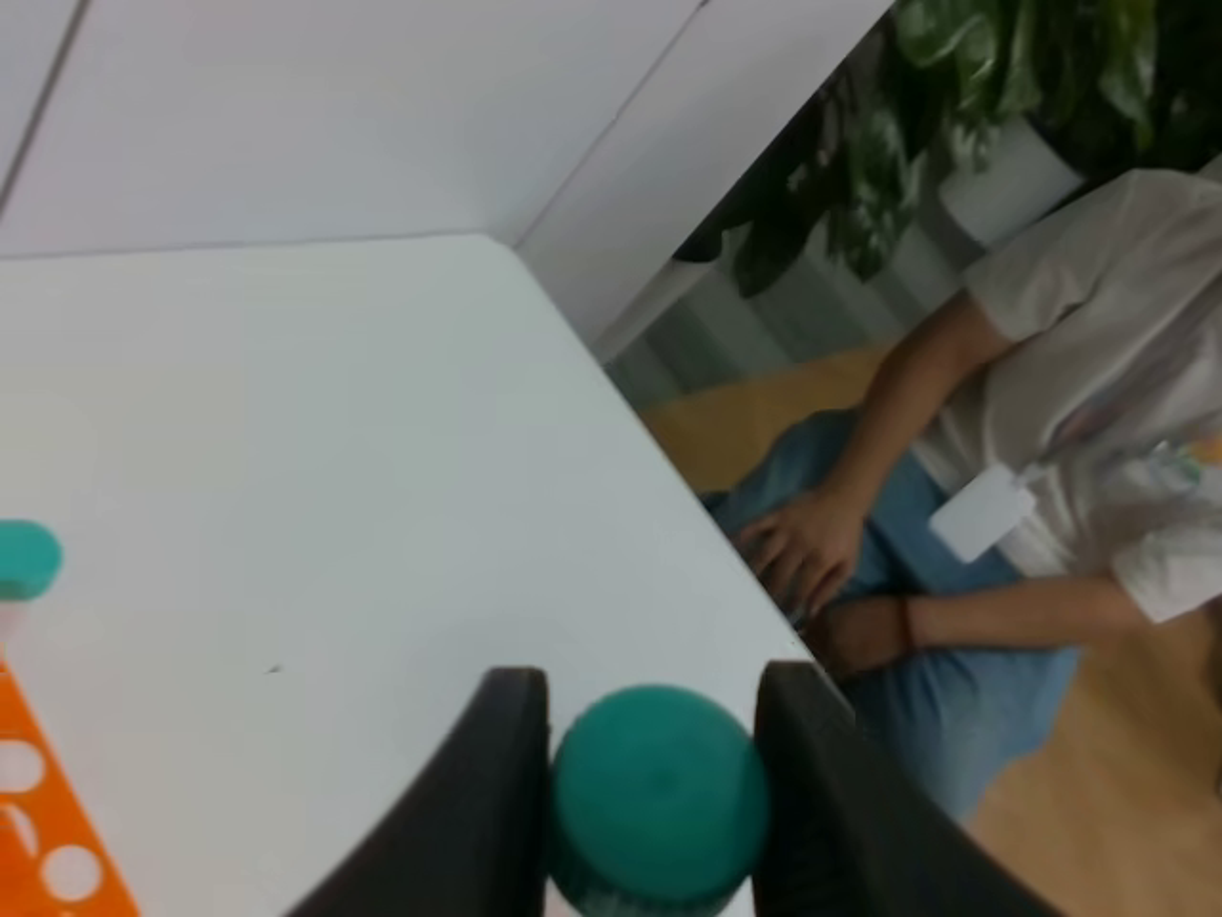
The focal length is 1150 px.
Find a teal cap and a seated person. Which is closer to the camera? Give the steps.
Teal cap: at (659, 799), depth ~ 10.2 cm
Seated person: at (995, 518), depth ~ 120.7 cm
Depths: 10.2 < 120.7
Closer to the camera: teal cap
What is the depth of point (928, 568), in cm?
119.4
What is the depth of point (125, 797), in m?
0.410
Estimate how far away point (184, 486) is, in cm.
50.2
